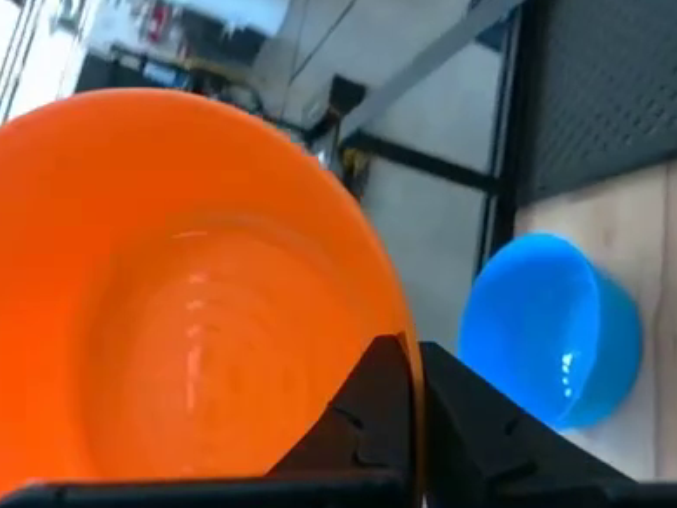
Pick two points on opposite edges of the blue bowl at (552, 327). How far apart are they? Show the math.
Actual size ≈ 11.2 cm
Opposite edges: (481, 274), (628, 391)
Size in the image = sqrt((628 - 481)^2 + (391 - 274)^2) = 188 px
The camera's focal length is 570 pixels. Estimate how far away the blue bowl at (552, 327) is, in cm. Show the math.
Depth = focal length * actual size / size in the image = 570 * 11.2 / 188 = 34.0 cm
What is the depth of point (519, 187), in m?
0.427
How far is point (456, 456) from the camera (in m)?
0.073
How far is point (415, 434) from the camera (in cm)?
8.0
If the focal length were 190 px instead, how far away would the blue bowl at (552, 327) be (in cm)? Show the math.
Depth = focal length * actual size / size in the image = 190 * 11.2 / 188 = 11.3 cm
